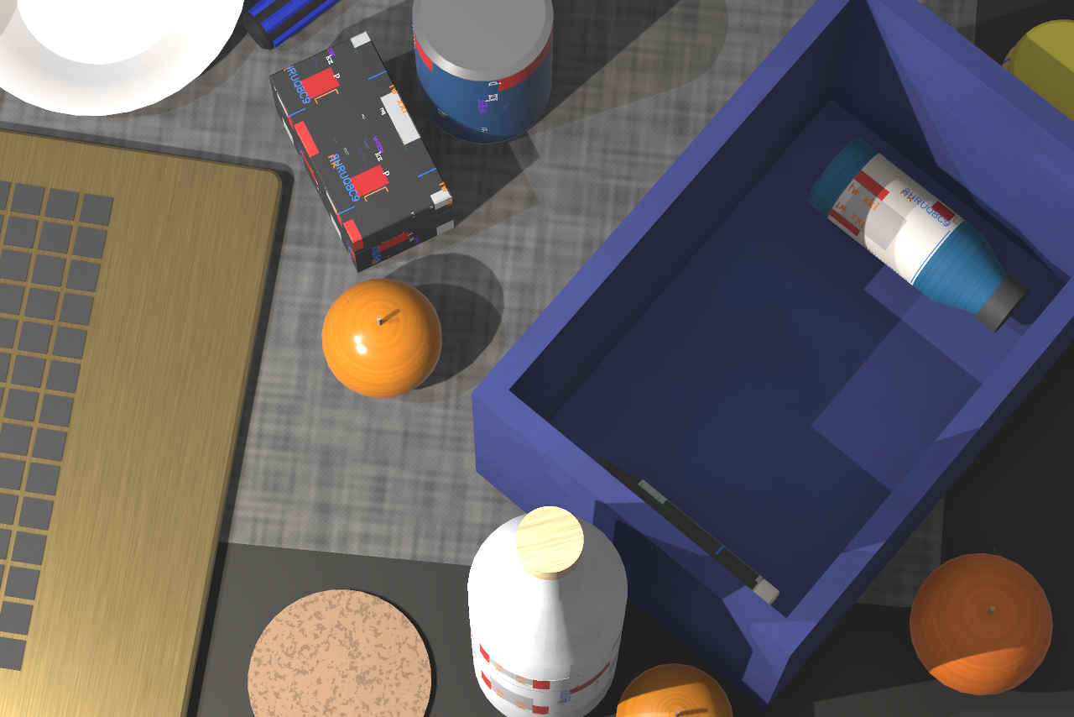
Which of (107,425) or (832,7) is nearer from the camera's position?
(832,7)

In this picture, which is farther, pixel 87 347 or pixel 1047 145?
pixel 87 347

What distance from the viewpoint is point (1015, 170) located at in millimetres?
1701

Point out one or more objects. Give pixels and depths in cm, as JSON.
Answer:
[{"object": "bottle", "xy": [915, 234], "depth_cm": 174.5}, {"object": "can", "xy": [483, 65], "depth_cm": 170.1}]

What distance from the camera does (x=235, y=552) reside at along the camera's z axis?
1.747 m

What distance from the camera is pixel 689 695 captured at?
1.673 m

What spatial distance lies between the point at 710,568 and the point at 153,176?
415 mm

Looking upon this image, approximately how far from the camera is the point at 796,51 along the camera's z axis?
5.382 feet

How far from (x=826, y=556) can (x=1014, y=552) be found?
0.330ft

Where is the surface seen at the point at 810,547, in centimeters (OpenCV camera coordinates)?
(14.6, 10.1, 174.5)

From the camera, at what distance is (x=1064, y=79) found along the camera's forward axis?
5.483ft

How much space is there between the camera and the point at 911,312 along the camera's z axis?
177.9cm

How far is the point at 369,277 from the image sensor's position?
178.6 cm

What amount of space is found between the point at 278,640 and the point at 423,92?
0.307 meters

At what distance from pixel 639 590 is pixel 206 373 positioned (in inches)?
10.37

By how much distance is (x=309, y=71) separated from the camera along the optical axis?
1.756 metres

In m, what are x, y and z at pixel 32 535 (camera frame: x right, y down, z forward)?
(-0.267, 0.094, 1.735)
